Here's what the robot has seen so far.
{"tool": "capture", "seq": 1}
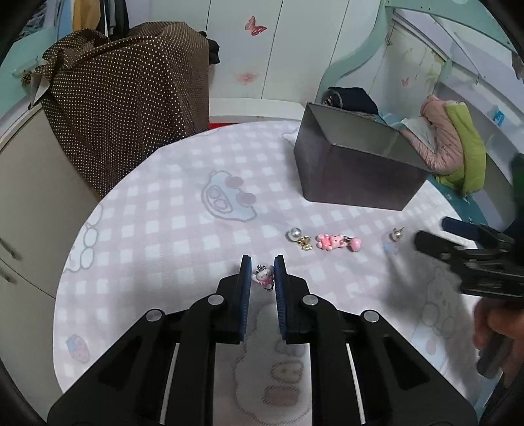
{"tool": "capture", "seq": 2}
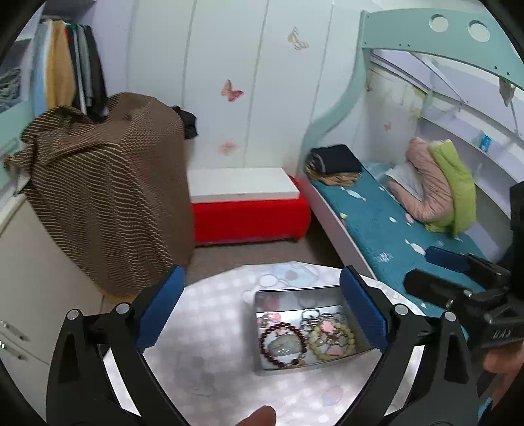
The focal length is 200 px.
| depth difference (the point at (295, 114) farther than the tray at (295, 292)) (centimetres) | 91.5 |
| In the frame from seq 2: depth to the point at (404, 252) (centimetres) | 76.6 |
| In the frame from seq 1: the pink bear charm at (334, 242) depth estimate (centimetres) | 16.3 |
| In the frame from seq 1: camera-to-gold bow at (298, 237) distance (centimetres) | 16.8 |
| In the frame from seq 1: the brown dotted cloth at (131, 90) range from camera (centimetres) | 36.7 |
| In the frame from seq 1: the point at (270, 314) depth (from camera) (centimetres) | 12.5 |
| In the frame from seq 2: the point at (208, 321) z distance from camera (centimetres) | 23.7 |
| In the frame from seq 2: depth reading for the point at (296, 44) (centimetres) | 85.0 |
